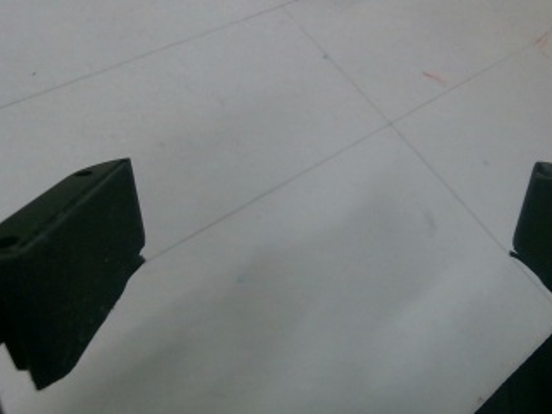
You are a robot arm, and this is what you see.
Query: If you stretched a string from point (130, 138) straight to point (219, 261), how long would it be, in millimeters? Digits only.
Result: 66
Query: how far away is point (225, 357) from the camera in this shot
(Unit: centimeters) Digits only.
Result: 12.5
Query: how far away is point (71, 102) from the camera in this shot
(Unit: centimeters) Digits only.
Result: 16.6
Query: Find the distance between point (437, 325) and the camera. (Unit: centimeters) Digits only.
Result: 13.3
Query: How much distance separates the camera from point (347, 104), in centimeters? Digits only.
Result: 17.6
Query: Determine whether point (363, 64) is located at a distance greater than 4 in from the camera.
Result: Yes
